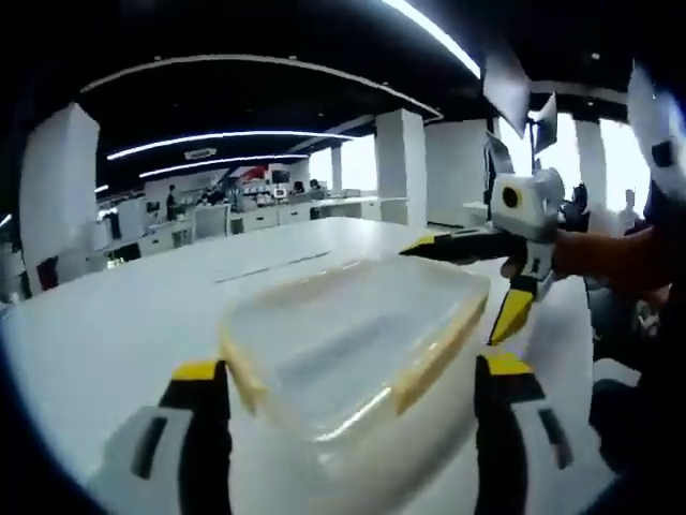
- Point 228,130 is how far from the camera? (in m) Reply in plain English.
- Point 228,130 sits about 3.82 m away.
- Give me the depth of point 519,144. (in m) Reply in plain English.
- 3.15 m or so.
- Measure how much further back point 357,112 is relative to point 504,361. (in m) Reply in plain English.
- Point 357,112 is farther by 4.04 m.
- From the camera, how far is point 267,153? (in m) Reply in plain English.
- Somewhere near 5.53 m.
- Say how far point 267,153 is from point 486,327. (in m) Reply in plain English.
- 6.52 m
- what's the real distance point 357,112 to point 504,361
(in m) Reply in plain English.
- My estimate is 5.13 m.
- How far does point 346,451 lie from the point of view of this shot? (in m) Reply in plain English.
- The depth is 0.11 m.
